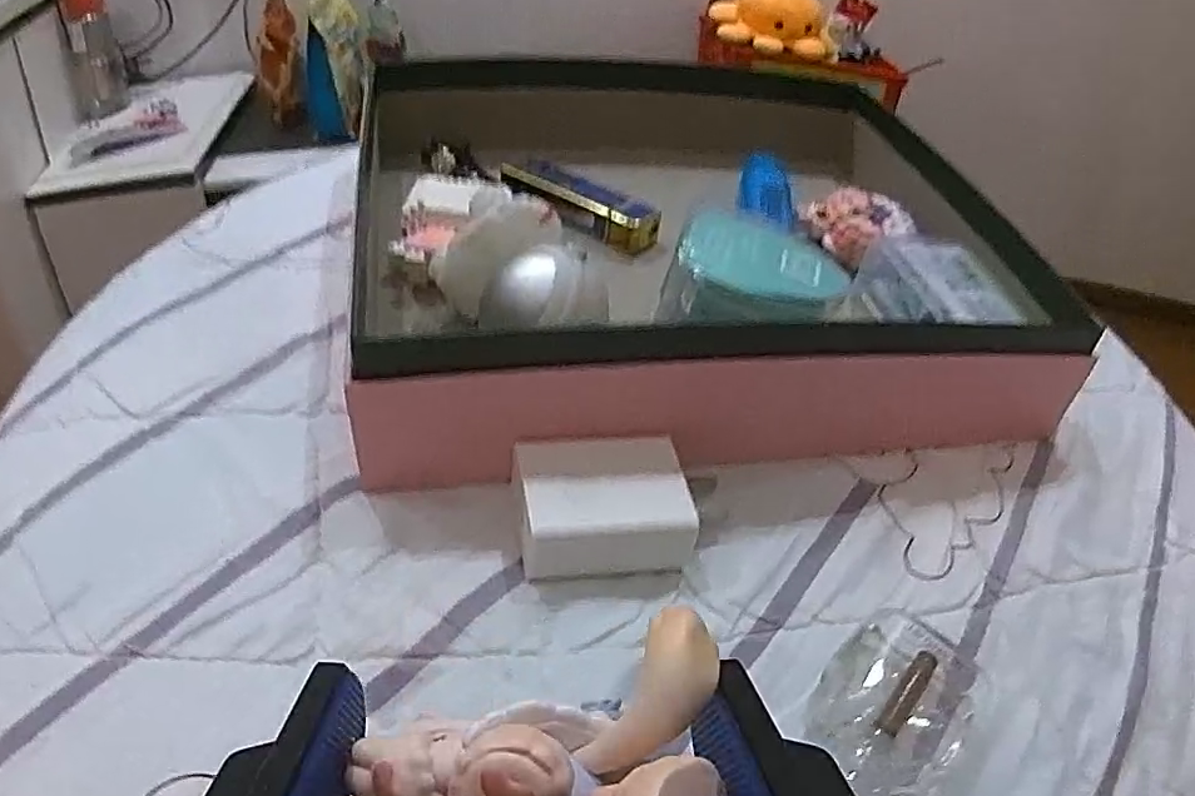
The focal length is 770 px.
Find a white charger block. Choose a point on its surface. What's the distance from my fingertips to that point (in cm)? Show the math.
Where the fingertips would meet: at (518, 681), depth ≈ 13.1 cm
White charger block: at (598, 506), depth ≈ 21.8 cm
Ahead = object depth - fingertip depth = 21.8 - 13.1 = 8.7 cm
Right of the fingertips ≈ 2.2 cm
Down from the fingertips ≈ -2.7 cm
Distance = sqrt(ahead^2 + right^2 + down^2) = sqrt(8.7^2 + 2.2^2 + (-2.7)^2) = 9.4 cm
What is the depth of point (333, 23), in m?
0.97
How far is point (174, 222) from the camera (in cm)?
102.2
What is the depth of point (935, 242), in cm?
30.1
